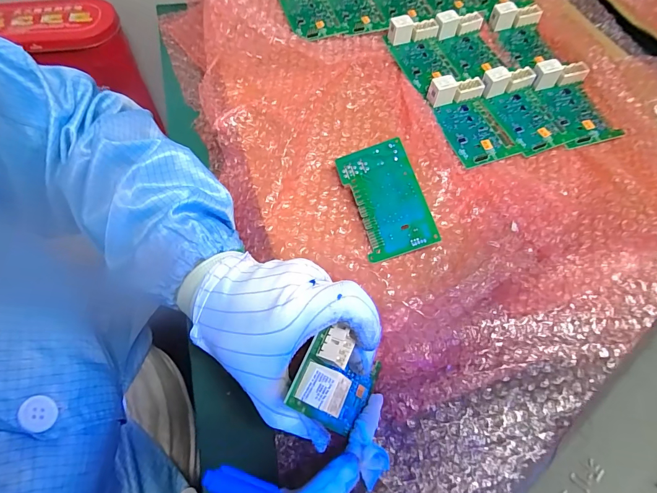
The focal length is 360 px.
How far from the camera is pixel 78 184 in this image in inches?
10.70

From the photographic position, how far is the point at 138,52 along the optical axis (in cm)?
101.8

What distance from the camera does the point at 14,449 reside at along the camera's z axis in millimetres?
191

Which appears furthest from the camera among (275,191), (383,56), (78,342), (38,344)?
(383,56)

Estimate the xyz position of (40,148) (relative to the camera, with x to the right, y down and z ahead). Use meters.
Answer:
(-0.212, -0.072, 0.267)

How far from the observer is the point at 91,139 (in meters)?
0.281

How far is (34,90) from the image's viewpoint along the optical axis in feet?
0.903

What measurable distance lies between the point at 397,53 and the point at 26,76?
0.342m

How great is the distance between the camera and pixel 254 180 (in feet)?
1.024

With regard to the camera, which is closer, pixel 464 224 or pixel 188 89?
pixel 464 224

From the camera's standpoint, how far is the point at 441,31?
0.414 meters

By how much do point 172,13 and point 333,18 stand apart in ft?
0.711

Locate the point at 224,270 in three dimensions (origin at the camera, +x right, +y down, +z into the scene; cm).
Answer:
(-7.3, 1.7, 25.4)

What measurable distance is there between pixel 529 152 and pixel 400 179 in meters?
0.144

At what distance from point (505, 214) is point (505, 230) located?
17 mm

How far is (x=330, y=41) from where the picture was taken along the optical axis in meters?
0.399

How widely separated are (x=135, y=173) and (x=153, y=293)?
8.9cm

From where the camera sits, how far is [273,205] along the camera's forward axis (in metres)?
0.304

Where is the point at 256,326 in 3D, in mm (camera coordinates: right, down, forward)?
(-43, 48, 218)

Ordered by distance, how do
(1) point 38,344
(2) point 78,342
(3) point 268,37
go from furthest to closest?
1. (3) point 268,37
2. (2) point 78,342
3. (1) point 38,344

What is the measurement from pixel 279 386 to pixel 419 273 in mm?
140

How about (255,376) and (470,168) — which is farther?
(470,168)
